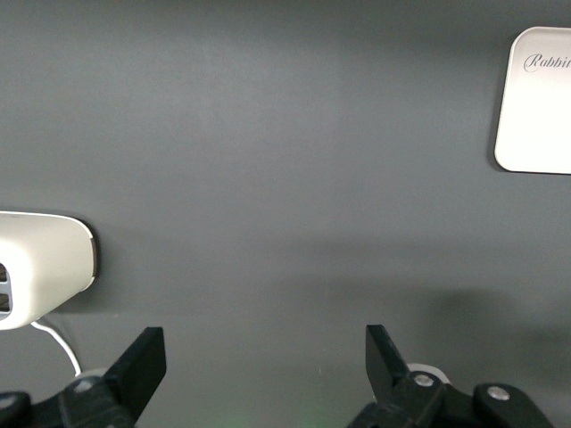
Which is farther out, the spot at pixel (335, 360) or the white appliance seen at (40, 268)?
spot at pixel (335, 360)
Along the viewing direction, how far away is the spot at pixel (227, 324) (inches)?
25
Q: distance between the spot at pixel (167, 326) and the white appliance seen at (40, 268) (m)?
0.24
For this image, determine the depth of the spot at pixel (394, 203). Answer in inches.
23
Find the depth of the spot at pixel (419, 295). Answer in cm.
62
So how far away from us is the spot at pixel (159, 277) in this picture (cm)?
61
